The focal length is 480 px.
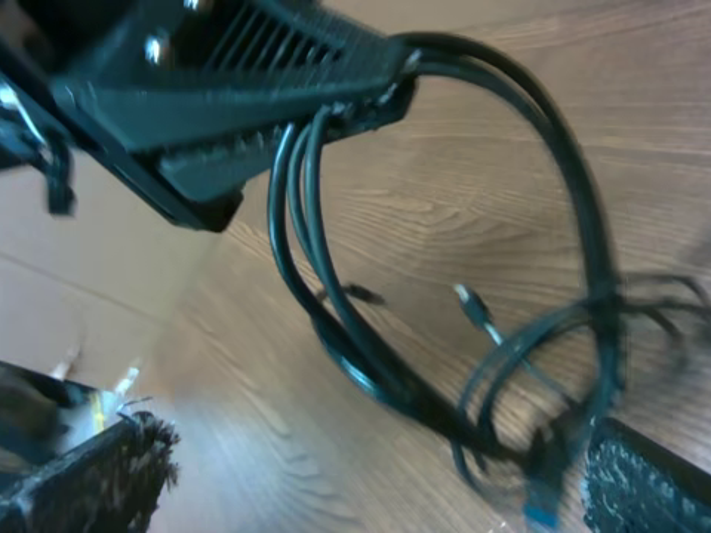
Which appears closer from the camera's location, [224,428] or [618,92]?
[618,92]

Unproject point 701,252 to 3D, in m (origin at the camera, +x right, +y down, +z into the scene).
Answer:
(0.229, -0.009, 0.304)

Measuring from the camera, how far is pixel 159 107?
0.412ft

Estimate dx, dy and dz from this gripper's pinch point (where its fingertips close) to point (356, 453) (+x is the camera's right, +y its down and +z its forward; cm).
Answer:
(-0.4, 13.5, 34.0)

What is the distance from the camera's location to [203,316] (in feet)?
2.59

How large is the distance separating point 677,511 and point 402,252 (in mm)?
455

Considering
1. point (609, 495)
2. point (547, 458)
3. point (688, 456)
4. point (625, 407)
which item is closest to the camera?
point (609, 495)

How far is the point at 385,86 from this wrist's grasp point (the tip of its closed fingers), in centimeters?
8.1

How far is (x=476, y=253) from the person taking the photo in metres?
0.44

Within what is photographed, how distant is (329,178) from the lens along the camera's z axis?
712 millimetres

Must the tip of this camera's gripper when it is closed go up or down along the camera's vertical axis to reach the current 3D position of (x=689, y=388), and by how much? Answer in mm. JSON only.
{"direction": "down", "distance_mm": 39}

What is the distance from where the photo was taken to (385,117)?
0.12 m

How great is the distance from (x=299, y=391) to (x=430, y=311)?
0.589ft

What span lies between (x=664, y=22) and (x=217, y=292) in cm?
68.8

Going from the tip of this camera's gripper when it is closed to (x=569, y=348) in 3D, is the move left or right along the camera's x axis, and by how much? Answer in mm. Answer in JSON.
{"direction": "right", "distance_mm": 149}

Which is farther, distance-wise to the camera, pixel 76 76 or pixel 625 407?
pixel 625 407

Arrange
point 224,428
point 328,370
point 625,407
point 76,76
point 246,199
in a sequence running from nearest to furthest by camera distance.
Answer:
point 76,76 < point 625,407 < point 328,370 < point 224,428 < point 246,199

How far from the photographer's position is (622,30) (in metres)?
0.44

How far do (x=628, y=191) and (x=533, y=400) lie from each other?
0.18 metres

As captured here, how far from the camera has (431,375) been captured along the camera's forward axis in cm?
41.4

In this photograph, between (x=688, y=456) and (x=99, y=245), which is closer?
(x=688, y=456)

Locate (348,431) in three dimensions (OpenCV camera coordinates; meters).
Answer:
(-0.006, 0.155, 0.453)

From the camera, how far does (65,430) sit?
3.46 meters

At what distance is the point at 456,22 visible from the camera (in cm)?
64.1

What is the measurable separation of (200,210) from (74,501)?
11.6cm

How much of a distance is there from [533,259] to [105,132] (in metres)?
0.34

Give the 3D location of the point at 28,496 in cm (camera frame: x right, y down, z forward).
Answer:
(-4.2, 3.0, 6.4)
